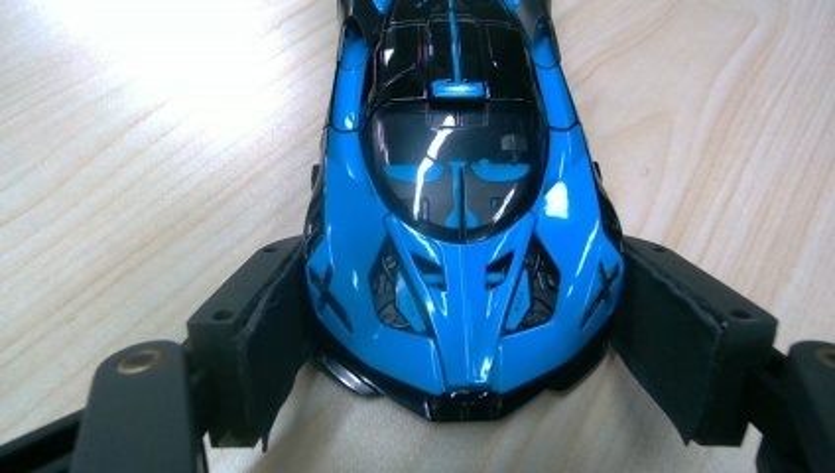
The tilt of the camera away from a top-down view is 29°.
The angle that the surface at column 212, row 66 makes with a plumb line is 90°.
